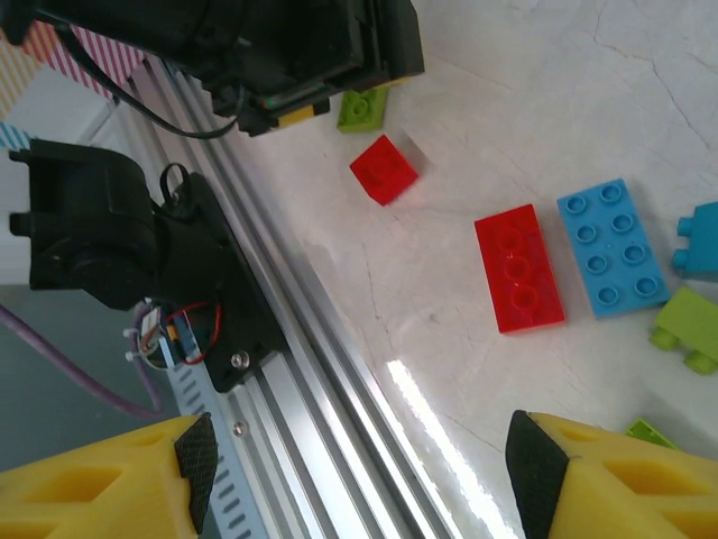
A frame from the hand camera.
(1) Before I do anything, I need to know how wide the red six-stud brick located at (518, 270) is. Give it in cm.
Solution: 3.1 centimetres.
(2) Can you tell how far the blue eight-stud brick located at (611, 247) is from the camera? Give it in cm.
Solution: 21.0 centimetres.
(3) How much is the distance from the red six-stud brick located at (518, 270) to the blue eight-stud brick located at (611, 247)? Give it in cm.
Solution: 4.4 centimetres.
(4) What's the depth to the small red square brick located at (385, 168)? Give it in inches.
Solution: 11.1 inches.
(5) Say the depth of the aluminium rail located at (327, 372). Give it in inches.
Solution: 11.9 inches.
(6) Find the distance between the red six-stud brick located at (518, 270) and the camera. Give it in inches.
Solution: 9.0 inches.
